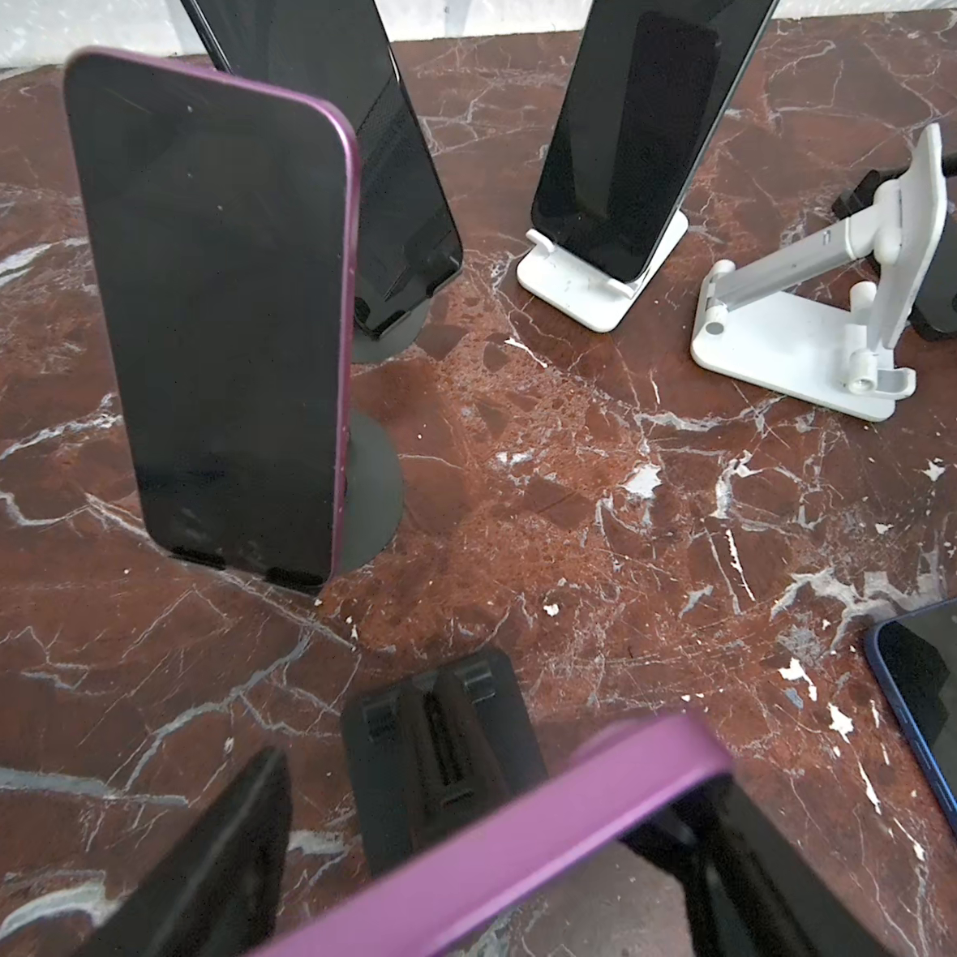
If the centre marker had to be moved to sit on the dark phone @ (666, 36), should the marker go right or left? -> right
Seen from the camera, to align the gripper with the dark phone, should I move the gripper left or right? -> right
